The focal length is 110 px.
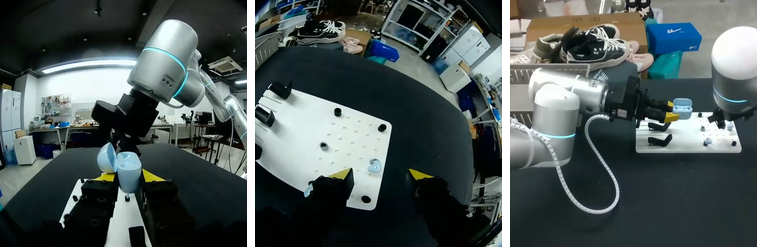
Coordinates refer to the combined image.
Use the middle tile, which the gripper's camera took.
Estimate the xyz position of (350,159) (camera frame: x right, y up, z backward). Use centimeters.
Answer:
(-4.2, -5.4, -15.3)

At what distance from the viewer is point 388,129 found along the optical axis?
0.645ft

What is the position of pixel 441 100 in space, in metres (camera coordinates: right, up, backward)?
(0.217, 0.083, -0.329)

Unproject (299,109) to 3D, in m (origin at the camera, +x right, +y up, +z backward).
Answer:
(-0.139, 0.026, -0.154)

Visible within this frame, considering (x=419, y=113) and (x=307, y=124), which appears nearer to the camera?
(x=307, y=124)

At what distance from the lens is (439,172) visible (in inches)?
8.13

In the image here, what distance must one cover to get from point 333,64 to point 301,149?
0.217m

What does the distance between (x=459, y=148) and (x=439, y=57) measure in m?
2.926

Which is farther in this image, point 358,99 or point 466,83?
point 466,83

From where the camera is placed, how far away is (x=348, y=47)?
598mm

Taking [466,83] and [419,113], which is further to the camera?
[466,83]

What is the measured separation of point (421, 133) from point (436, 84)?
7.281ft

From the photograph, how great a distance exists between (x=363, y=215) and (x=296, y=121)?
191 millimetres

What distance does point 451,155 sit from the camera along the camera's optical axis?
243 mm

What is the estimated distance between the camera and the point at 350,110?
0.186 metres

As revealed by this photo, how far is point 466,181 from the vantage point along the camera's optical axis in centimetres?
23.0

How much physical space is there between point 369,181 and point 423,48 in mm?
3157

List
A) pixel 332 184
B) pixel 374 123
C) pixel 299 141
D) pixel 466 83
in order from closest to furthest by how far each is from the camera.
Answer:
pixel 332 184 → pixel 299 141 → pixel 374 123 → pixel 466 83

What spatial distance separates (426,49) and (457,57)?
89.8 cm

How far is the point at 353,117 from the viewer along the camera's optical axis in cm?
18.3

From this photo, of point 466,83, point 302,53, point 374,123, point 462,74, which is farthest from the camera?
point 466,83

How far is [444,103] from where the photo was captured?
33.1cm

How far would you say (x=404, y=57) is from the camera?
195.4 centimetres
